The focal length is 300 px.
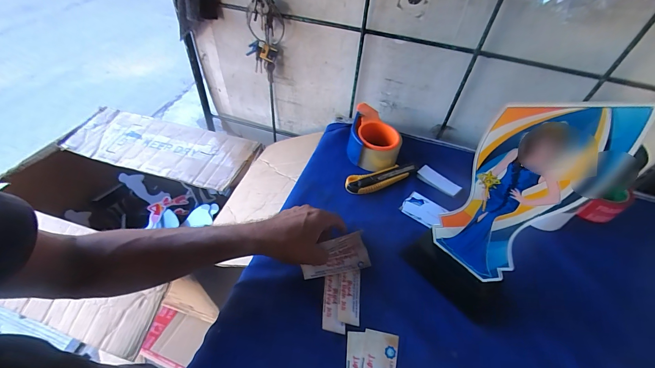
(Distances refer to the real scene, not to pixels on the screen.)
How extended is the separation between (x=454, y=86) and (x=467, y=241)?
348mm

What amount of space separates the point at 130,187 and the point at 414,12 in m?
0.891

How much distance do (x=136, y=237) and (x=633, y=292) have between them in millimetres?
691

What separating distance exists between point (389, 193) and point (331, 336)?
0.867 ft

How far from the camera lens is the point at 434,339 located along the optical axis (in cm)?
37.4

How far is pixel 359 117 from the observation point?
594 millimetres

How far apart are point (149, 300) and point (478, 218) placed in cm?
56.8

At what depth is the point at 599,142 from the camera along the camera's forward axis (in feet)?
0.778

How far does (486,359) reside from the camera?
1.197 feet

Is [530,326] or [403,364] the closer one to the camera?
[403,364]

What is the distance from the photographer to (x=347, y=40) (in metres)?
0.608

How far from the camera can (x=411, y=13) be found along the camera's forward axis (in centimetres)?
54.0

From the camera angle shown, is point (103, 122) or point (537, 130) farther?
point (103, 122)

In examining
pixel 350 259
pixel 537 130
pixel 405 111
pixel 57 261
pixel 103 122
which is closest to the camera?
pixel 537 130

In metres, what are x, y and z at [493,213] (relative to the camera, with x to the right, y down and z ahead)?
(0.189, 0.034, 0.337)

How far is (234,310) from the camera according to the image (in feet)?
1.262

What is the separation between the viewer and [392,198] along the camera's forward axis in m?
0.530

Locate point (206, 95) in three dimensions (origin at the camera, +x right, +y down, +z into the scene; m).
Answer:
(-0.340, -0.250, 0.834)

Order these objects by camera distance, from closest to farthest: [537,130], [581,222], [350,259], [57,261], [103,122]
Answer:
1. [537,130]
2. [57,261]
3. [350,259]
4. [581,222]
5. [103,122]

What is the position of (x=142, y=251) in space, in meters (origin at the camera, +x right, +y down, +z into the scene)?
(-0.218, 0.079, 0.349)

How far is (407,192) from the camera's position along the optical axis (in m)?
0.538

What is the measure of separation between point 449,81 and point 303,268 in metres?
0.457

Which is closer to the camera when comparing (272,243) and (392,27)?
(272,243)
